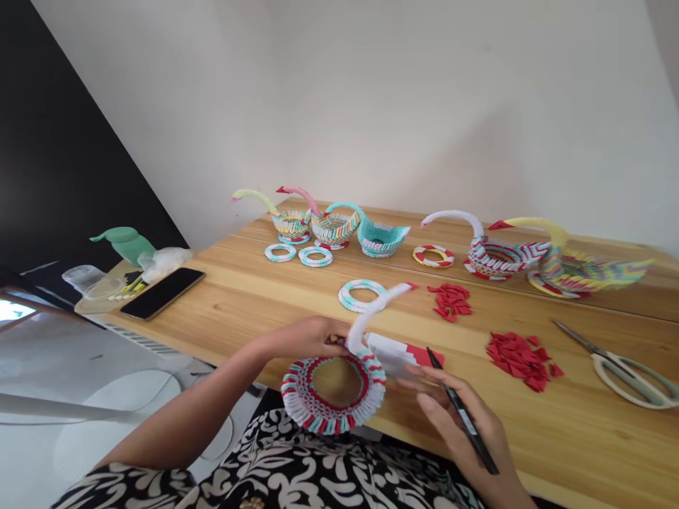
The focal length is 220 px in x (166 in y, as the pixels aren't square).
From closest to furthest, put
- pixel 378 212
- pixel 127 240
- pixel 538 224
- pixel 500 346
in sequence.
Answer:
pixel 500 346 → pixel 538 224 → pixel 127 240 → pixel 378 212

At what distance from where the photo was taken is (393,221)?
0.891m

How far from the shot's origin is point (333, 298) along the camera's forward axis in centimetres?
47.0

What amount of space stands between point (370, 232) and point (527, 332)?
414 mm

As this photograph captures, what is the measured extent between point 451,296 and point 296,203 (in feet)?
2.335

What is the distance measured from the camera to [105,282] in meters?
0.509

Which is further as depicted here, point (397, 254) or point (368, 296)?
point (397, 254)

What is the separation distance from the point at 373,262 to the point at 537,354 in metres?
0.359

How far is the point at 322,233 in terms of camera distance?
0.585 metres

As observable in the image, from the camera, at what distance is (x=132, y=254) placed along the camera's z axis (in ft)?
1.751

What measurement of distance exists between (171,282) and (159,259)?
0.393 ft

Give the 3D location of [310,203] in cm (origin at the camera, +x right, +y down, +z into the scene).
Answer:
(-7.5, -17.6, 57.0)

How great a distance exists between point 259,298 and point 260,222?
0.414 metres

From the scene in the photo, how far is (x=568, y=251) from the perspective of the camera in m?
0.551

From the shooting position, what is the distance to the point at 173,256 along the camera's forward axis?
547mm

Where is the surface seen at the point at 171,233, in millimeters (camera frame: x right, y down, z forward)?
(-857, -140, 1052)

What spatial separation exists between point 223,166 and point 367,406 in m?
0.883

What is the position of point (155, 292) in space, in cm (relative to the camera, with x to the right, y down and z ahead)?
(-40.2, 11.1, 44.7)

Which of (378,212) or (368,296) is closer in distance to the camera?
(368,296)

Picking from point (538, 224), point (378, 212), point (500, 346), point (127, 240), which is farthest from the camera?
point (378, 212)

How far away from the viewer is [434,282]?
0.538 m

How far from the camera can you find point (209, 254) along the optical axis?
0.575 meters

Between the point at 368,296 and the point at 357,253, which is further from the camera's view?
the point at 357,253
